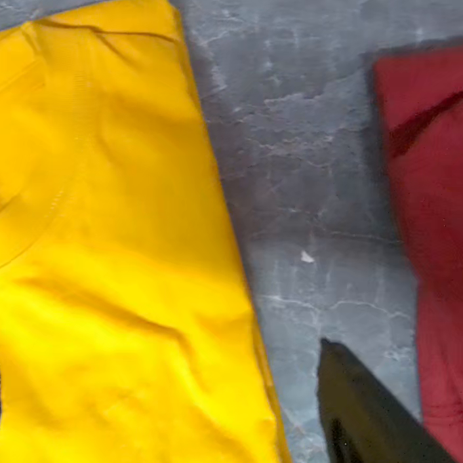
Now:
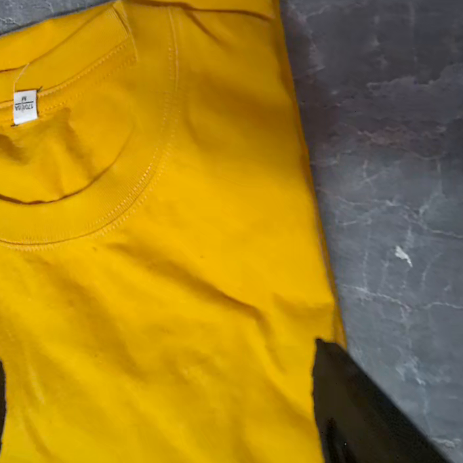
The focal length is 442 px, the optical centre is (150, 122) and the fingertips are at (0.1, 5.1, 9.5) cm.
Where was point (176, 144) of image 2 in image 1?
[89, 164]
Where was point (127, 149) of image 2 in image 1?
[37, 173]
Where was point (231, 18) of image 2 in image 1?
[139, 39]
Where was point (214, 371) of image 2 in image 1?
[136, 405]
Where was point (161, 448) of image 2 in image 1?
out of view
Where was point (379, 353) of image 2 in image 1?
[295, 361]
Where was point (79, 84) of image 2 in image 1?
out of view
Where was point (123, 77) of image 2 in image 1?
[32, 99]
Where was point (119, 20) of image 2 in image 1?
[27, 42]
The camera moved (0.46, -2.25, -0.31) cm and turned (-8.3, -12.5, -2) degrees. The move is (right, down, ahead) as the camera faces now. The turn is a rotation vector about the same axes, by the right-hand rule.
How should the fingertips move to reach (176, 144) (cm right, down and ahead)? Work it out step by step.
Same point in image 1: (89, 164)
Lens distortion: small
With the camera's turn undone = (89, 164) rotated by (8.3, 12.5, 2) degrees = (186, 99)
Parallax in y = 99 - 144 = -45 px
Pixels from centre = 99 - 122 = -23 px
Depth = (focal length * move down - pixels from centre * move ahead) / parallax = (442 * (-2.25) - (-23) * (-0.31)) / (-45) = (-994.5 - 7.13) / (-45) = -1001.63 / (-45) = 22.3 cm
Right of the camera = (x - centre x) * depth / focal length = (176 - 150) * 22.3 / 442 = 1.3 cm
Down from the camera = (y - centre y) * depth / focal length = (144 - 122) * 22.3 / 442 = 1.1 cm
From the fingertips = (right, down, depth) - fingertips = (1.3, 1.1, 22.3) - (0.1, 5.1, 9.5) = (1.2, -4.0, 12.8) cm
Between the fingers? no
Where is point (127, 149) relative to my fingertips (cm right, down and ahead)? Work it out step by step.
Same point in image 1: (37, 173)
Lens distortion: small
With the camera's turn undone = (37, 173) rotated by (8.3, 12.5, 2) degrees = (136, 106)
Parallax in y = 106 - 149 = -43 px
Pixels from centre = 106 - 122 = -16 px
Depth = (focal length * move down - pixels from centre * move ahead) / parallax = (442 * (-2.25) - (-16) * (-0.31)) / (-43) = (-994.5 - 4.96) / (-43) = -999.46 / (-43) = 23.2 cm
Right of the camera = (x - centre x) * depth / focal length = (127 - 150) * 23.2 / 442 = -1.2 cm
Down from the camera = (y - centre y) * depth / focal length = (149 - 122) * 23.2 / 442 = 1.4 cm
From the fingertips = (right, down, depth) - fingertips = (-1.2, 1.4, 23.2) - (0.1, 5.1, 9.5) = (-1.3, -3.7, 13.7) cm
Between the fingers? no
